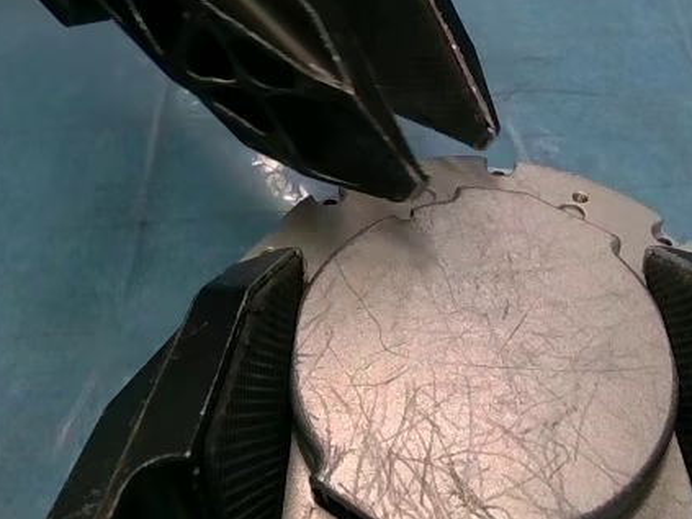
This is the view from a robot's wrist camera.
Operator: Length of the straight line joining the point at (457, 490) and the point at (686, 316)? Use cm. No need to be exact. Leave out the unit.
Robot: 4
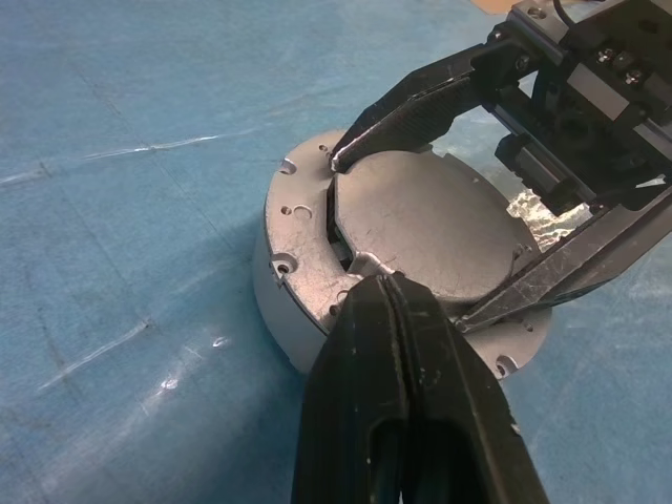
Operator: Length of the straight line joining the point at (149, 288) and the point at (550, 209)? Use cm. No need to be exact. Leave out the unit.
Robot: 14
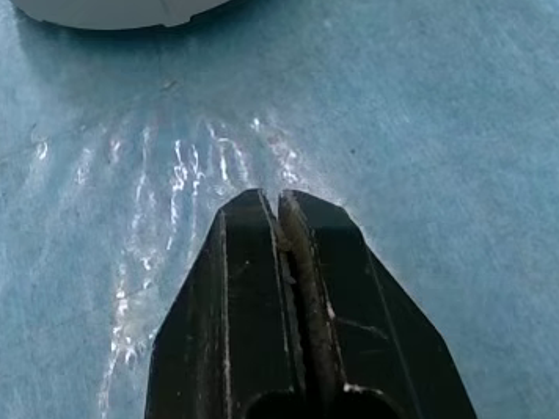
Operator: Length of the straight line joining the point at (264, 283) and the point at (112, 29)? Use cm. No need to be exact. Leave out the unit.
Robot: 8
